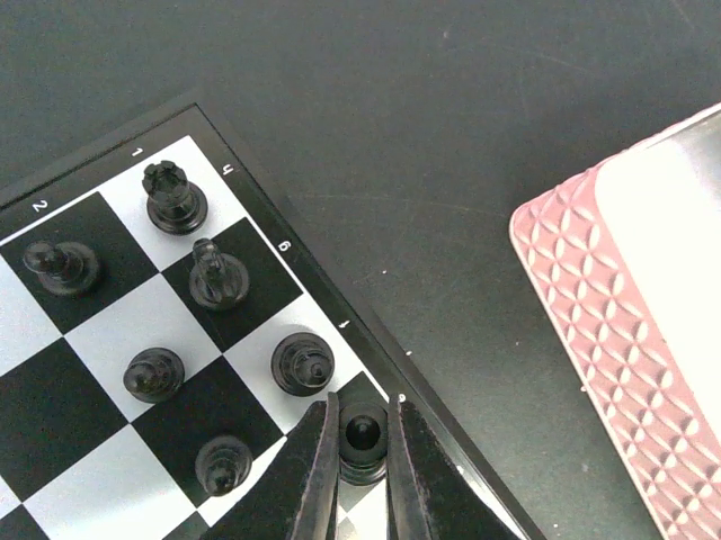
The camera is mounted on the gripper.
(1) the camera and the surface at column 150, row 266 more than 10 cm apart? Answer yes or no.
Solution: yes
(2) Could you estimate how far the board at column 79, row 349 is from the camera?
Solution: approx. 12.6 cm
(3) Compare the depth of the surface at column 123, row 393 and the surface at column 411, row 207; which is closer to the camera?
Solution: the surface at column 123, row 393
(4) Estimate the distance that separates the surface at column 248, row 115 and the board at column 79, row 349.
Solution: approx. 9.9 cm
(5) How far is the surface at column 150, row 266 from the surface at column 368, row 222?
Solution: approx. 7.9 cm
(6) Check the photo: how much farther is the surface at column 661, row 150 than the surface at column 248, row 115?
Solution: approx. 4.9 cm
